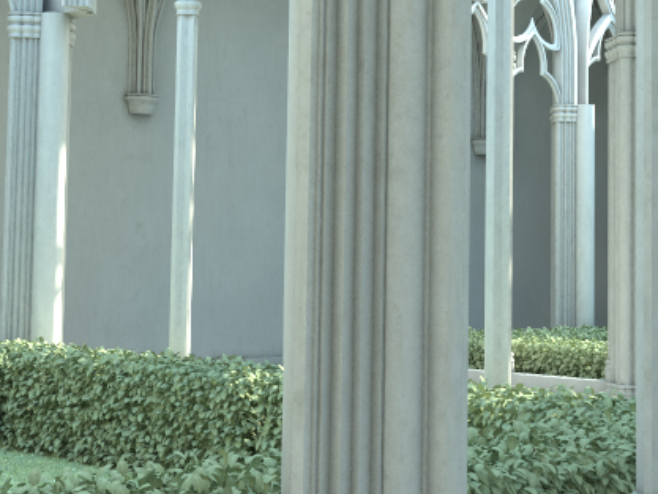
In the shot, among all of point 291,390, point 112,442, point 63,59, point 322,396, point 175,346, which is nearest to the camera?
point 322,396

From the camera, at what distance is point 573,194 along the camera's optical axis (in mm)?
20019

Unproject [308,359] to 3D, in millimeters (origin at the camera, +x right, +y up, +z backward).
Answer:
(-61, -323, -4089)

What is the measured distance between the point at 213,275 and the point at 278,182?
197 cm

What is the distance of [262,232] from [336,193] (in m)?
17.4

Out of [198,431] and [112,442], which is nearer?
[198,431]

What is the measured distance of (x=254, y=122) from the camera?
843 inches

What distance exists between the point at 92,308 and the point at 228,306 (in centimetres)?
254

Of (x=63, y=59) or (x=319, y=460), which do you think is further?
(x=63, y=59)

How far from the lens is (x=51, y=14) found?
13260 mm

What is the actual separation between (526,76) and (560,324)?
311 inches

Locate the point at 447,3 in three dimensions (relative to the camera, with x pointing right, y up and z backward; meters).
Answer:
(0.35, 0.72, -4.13)

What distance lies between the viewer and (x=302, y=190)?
4109 mm

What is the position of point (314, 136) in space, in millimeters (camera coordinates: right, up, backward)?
(-43, 325, -4104)

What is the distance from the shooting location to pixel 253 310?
21.4 m

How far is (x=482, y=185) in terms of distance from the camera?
1007 inches

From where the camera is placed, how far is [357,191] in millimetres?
4121

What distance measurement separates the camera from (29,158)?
13305mm

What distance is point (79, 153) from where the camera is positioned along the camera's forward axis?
19.0 m

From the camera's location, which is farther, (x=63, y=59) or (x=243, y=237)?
(x=243, y=237)

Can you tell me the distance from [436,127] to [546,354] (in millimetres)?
11466

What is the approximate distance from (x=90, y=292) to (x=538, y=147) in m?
10.9

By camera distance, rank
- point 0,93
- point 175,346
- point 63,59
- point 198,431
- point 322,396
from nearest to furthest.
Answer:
point 322,396
point 198,431
point 175,346
point 63,59
point 0,93
